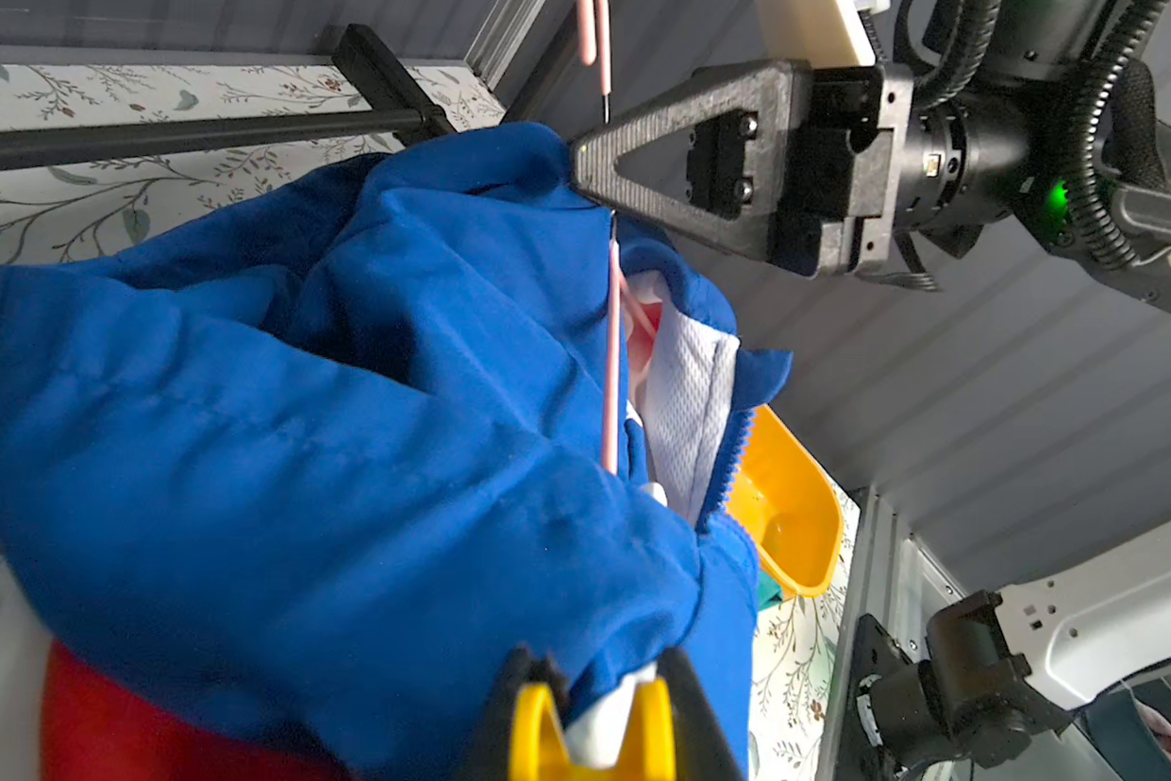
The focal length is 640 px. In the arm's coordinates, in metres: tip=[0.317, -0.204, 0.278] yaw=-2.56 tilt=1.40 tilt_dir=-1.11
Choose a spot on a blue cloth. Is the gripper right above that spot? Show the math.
Blue cloth: pixel (304, 502)
Going straight down, the gripper lands at: (560, 700)
Error right in the image ≈ -0.044 m
Error up in the image ≈ 0.029 m
Image right, in the arm's axes = (cos(yaw), sin(yaw)) = (cos(-2.56), sin(-2.56)) = (-0.836, -0.549)
Image up, in the arm's axes = (-sin(yaw), cos(yaw)) = (0.549, -0.836)
Move = error right · image right + error up · image up = -0.044 · (-0.836, -0.549) + 0.029 · (0.549, -0.836) = (0.053, 0.000) m
New position = tip + move = (0.317, -0.204) + (0.053, 0.000) = (0.370, -0.204) m
Distance to move = √(0.053² + 0.000²) = 0.053 m
Lined up (within 0.02 m)? 0.053 ≥ 0.02, so no
